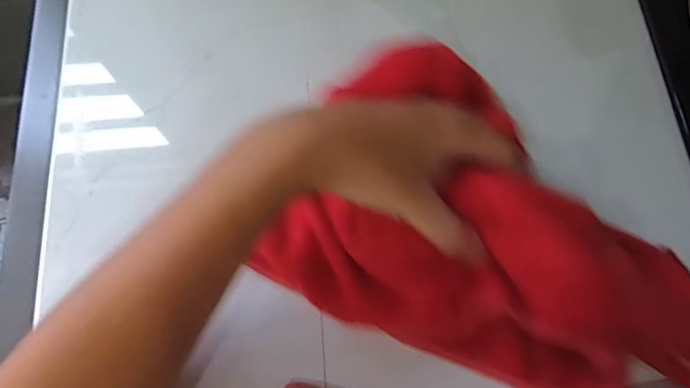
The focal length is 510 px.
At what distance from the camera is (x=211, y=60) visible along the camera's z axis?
0.40 m

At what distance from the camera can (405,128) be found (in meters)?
0.26

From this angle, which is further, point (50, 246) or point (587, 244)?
point (50, 246)

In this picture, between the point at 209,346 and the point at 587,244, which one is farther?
the point at 209,346

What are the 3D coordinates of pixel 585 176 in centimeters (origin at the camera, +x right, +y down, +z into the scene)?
(17.4, -1.3, 34.8)

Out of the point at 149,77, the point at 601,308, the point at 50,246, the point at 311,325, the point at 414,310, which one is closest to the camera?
the point at 601,308

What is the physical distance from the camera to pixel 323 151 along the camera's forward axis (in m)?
0.25

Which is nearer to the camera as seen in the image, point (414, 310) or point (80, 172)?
point (414, 310)

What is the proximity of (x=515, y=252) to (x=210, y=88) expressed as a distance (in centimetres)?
24.9

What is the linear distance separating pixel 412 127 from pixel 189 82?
0.656 ft

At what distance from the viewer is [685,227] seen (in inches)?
12.74

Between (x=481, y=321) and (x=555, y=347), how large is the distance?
4.9cm

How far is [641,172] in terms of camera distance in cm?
34.2

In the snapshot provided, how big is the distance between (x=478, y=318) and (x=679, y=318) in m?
0.12

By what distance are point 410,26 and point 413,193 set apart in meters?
0.18

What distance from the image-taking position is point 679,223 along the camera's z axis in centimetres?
32.5

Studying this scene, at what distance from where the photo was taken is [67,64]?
1.326 ft

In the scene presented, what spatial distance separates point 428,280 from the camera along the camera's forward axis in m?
0.29

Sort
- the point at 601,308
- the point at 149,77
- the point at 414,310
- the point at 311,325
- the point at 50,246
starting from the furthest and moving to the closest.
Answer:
the point at 149,77
the point at 50,246
the point at 311,325
the point at 414,310
the point at 601,308

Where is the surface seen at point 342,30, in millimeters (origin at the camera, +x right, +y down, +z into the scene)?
(0, -125, 399)

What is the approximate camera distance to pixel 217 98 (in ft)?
1.26

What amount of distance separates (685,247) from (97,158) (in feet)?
1.33

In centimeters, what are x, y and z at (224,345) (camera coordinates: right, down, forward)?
(-7.4, 9.5, 32.1)
